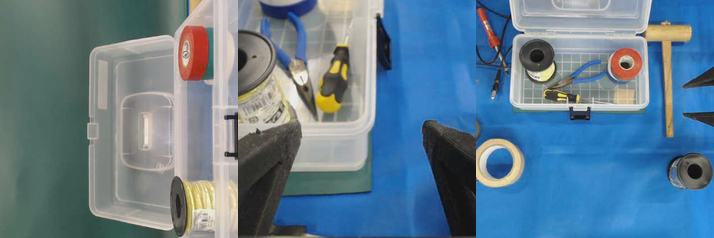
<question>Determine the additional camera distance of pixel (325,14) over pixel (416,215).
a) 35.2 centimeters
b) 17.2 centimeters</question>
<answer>b</answer>
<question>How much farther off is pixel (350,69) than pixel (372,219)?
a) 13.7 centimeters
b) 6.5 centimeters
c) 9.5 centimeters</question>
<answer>c</answer>
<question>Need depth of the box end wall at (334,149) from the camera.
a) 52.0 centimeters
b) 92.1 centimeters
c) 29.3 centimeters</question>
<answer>c</answer>
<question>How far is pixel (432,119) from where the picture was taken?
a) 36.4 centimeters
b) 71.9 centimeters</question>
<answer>a</answer>
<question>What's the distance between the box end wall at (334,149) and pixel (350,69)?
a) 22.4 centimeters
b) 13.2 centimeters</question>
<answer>b</answer>
